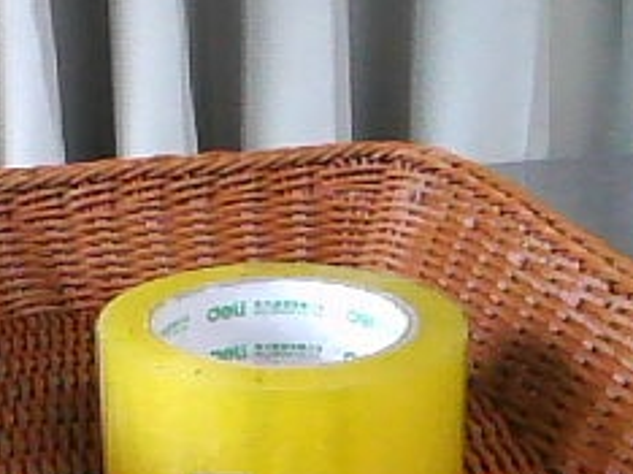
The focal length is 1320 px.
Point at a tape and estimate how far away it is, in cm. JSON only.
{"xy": [277, 402], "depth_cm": 35.0}
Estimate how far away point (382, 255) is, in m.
0.57
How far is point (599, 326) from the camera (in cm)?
41.6
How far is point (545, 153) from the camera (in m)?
0.81
